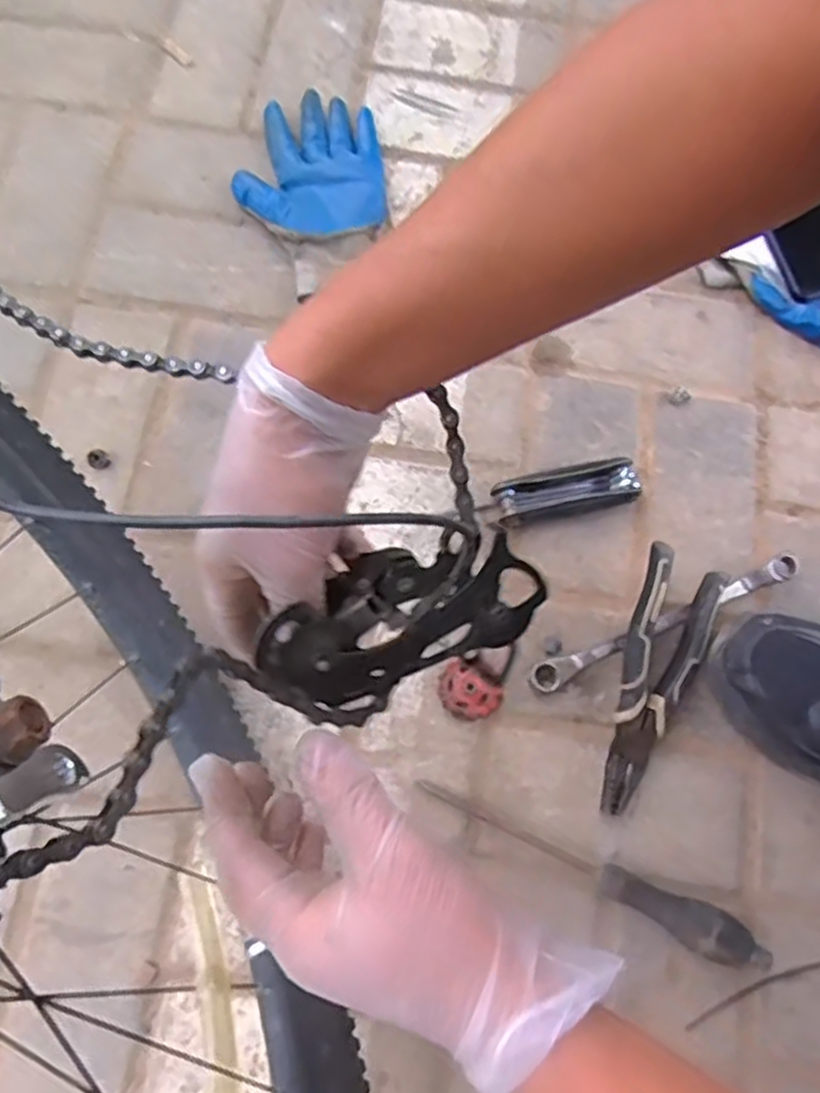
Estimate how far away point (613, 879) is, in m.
0.513
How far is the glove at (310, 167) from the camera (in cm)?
68.1
